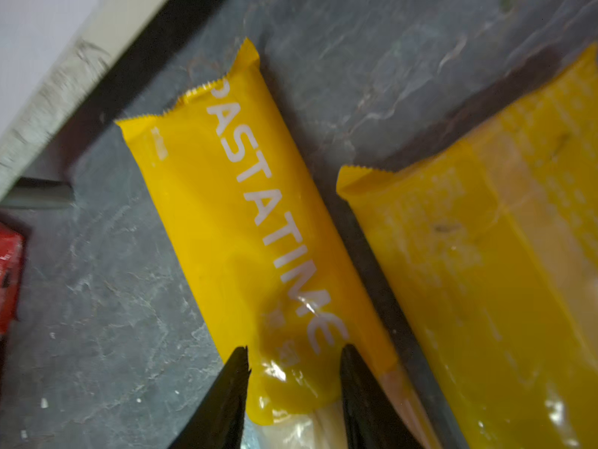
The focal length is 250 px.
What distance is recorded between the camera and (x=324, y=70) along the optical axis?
12.8 cm

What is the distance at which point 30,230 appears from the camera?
0.23 m

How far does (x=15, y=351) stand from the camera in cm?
23.9

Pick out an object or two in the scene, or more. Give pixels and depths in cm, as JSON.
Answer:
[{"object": "yellow spaghetti pack", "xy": [246, 217], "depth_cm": 10.8}]

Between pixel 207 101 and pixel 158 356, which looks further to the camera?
pixel 158 356

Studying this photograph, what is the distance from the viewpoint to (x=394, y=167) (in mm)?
117

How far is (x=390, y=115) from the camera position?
0.386 feet

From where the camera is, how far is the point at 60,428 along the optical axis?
21.2cm

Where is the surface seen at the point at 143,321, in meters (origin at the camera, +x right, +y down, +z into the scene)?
(-0.110, 0.064, 0.176)

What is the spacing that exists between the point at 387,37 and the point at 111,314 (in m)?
0.24

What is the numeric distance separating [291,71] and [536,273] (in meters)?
0.13

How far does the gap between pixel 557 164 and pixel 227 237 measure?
11.5 centimetres

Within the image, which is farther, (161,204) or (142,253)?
(142,253)

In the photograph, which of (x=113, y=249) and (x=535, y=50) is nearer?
(x=535, y=50)

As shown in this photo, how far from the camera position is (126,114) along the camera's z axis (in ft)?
0.59

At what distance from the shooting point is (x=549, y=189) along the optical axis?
0.255ft

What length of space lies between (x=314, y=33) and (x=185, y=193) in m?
0.10

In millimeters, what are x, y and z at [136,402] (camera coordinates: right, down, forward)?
(-116, 118, 178)
